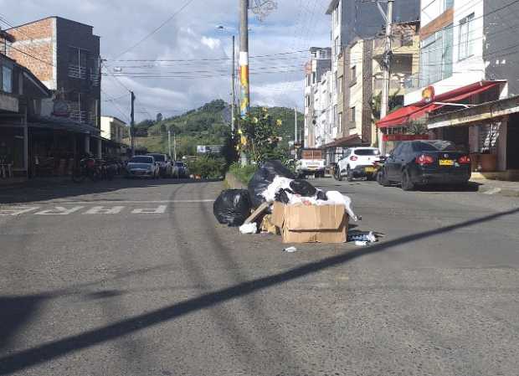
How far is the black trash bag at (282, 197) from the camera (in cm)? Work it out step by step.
Edges: (275, 195), (290, 200)
Actual size ≈ 23.6 cm
Apparent size = √((290 - 275)² + (200 - 195)²) = 16 px
Focal length ≈ 590 px
Depth = focal length × actual size / apparent size = 590 × 23.6 / 16 = 870.2 cm
